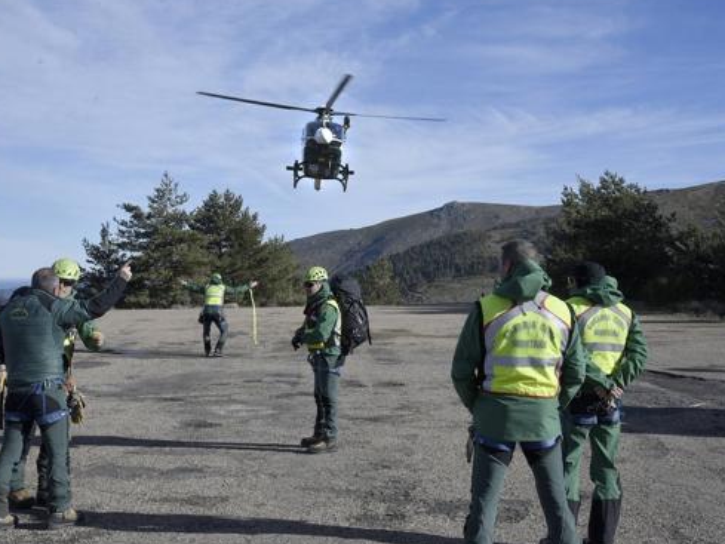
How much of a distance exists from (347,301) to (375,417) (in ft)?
6.92

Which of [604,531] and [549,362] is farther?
[604,531]

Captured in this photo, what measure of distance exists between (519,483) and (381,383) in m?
6.47

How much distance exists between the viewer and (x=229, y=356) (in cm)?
1761

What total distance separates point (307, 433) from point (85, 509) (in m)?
3.38

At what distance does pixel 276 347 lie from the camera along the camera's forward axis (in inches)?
764

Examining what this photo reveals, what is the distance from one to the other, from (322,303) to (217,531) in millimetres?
3198

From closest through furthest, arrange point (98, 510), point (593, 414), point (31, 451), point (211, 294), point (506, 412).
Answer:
point (506, 412)
point (593, 414)
point (98, 510)
point (31, 451)
point (211, 294)

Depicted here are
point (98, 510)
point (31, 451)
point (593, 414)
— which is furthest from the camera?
point (31, 451)

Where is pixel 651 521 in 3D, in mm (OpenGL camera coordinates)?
(2127, -1832, -5730)

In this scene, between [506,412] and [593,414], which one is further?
[593,414]

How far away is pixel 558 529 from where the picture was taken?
14.2 ft

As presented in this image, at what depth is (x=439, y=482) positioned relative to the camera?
6912 mm

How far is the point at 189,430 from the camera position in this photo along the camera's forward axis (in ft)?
30.6

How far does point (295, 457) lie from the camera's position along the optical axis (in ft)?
26.3

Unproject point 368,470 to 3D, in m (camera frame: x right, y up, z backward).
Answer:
(0.06, -1.87, -7.39)

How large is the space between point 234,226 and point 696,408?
55283mm

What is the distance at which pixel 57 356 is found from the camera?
5847mm

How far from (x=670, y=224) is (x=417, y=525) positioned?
4156 cm

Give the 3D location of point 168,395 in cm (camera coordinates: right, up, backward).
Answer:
(-301, -191, -1218)

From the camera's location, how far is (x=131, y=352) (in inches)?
733

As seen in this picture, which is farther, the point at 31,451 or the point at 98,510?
the point at 31,451

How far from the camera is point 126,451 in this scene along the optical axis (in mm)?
8246
